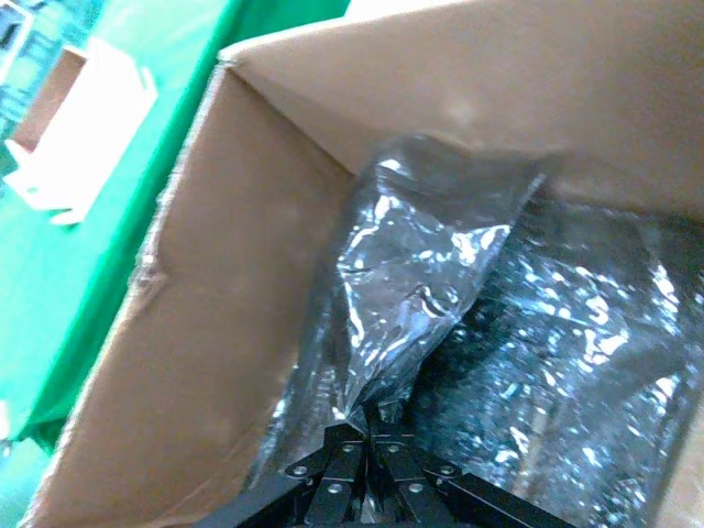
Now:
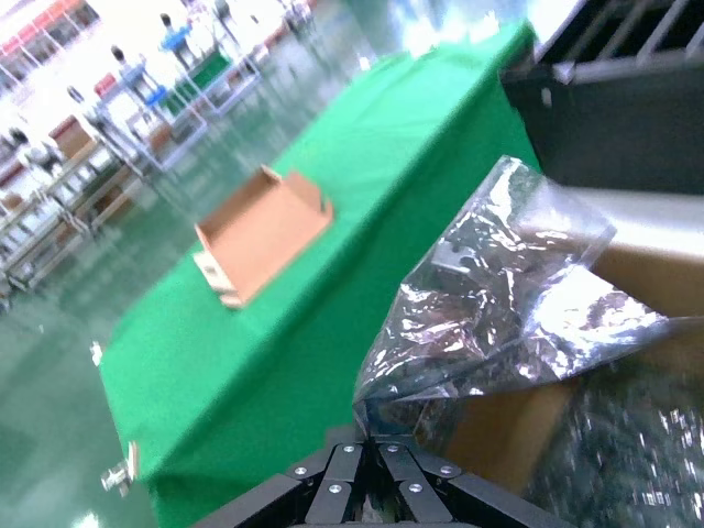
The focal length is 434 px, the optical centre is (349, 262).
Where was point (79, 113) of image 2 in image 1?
out of view
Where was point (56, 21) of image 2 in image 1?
out of view
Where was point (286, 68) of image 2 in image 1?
out of view
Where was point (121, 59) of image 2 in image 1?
out of view
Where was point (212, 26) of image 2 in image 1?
out of view
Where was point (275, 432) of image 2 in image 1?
hidden
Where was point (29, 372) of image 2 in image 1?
out of view
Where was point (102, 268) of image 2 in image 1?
out of view
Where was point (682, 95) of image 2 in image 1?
out of view
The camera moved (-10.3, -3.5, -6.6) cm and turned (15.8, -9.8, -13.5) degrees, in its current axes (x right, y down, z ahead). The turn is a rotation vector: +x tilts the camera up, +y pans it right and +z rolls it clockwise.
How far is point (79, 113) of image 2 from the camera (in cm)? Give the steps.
In image 1: out of view, so can't triangulate
Depth ≈ 584.4 cm
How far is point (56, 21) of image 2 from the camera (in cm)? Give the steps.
In image 1: out of view, so can't triangulate
Depth ≈ 623.5 cm
